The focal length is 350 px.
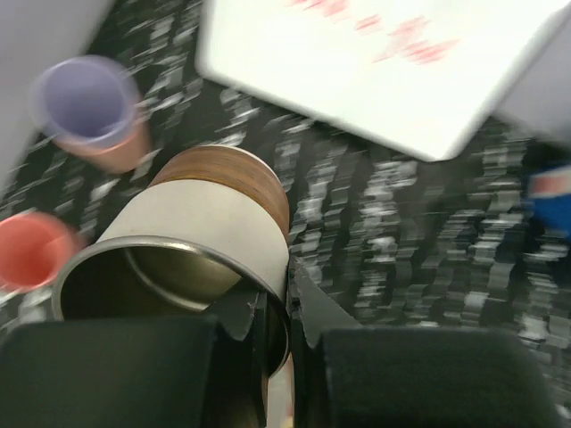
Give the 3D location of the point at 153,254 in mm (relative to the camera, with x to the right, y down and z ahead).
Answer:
(-59, 16, 153)

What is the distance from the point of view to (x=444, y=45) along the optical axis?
44.0 cm

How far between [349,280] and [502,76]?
0.347 m

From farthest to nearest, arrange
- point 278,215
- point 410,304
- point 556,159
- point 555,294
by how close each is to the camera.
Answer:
1. point 556,159
2. point 555,294
3. point 410,304
4. point 278,215

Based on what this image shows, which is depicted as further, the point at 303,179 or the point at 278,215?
the point at 303,179

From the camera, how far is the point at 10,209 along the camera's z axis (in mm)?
448

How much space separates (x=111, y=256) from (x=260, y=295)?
0.071m

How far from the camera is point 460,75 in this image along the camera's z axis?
45.9 cm

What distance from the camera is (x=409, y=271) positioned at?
0.553 m

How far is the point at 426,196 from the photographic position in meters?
0.577

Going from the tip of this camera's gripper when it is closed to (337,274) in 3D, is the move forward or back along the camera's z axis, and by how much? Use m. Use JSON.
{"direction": "forward", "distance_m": 0.379}

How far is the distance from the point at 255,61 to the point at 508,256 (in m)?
0.525

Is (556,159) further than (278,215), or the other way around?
(556,159)

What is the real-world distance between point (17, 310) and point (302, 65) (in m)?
0.496

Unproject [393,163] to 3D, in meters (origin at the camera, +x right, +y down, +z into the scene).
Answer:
(0.175, -0.088, 0.572)

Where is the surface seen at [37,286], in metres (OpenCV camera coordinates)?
(-0.259, 0.072, 0.356)

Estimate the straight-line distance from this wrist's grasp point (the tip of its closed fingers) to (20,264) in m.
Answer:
0.361

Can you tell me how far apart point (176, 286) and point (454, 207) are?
1.778 feet

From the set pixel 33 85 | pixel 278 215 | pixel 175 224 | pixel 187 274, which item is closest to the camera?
pixel 175 224

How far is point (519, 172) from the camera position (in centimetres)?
62.3

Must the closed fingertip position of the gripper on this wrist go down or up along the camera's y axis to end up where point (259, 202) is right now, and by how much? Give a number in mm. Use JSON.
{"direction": "up", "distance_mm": 25}

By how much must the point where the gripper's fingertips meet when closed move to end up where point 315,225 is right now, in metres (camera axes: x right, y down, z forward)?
(0.045, -0.007, 0.381)

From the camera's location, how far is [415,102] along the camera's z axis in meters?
0.494

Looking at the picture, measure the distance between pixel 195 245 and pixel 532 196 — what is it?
70.5 cm

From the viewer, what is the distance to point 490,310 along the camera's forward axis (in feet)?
1.881

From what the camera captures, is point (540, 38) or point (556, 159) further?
point (556, 159)

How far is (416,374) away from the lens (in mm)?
32
